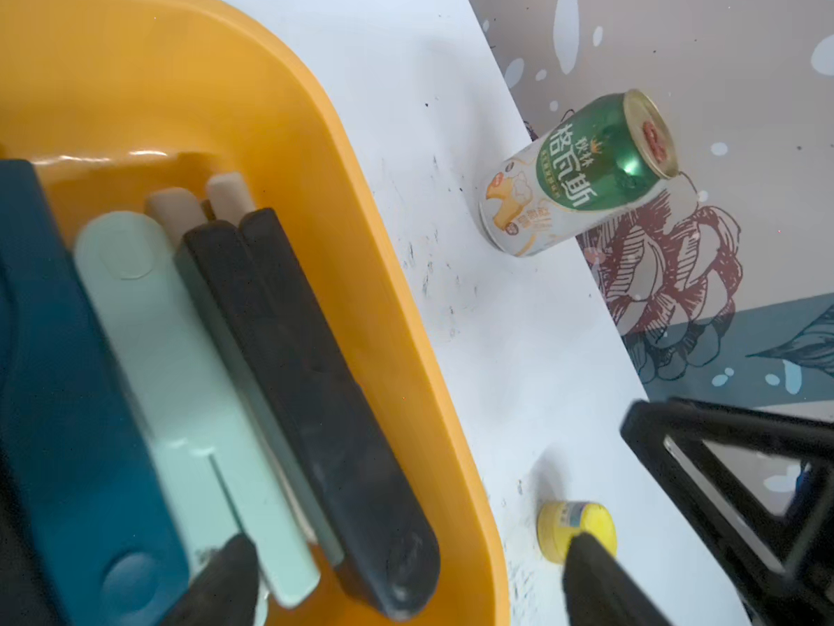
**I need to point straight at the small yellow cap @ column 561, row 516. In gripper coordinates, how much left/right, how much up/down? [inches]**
right 3.6 in / down 6.0 in

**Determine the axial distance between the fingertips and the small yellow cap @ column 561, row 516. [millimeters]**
131 mm

